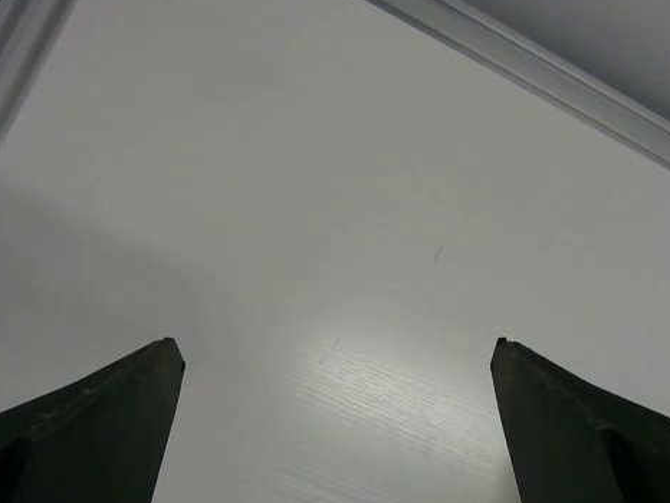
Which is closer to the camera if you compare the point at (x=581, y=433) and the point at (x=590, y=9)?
the point at (x=581, y=433)

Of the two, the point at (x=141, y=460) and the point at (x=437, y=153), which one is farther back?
the point at (x=437, y=153)

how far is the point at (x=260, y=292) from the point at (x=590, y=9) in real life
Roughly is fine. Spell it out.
thirty-seven centimetres

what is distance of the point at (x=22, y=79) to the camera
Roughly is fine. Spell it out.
forty-three centimetres

